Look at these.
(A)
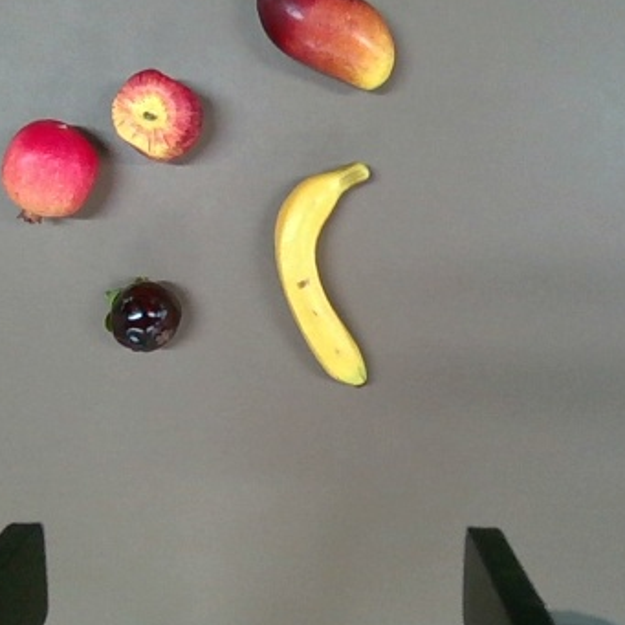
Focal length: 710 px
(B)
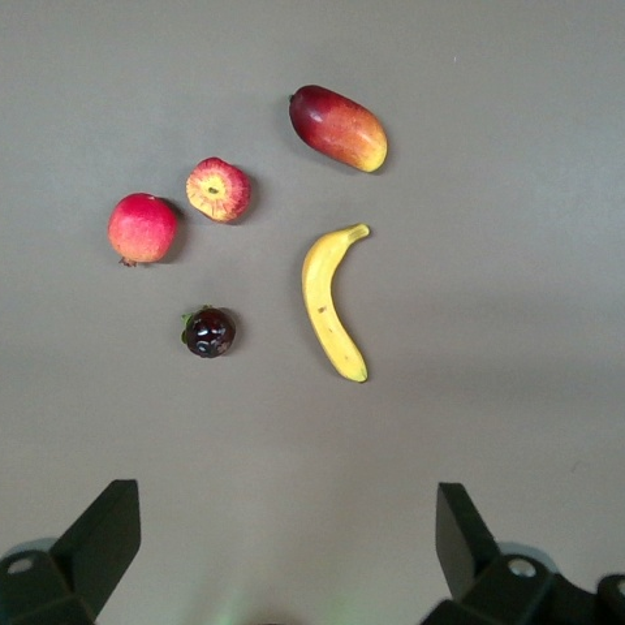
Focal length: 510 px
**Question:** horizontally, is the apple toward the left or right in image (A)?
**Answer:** left

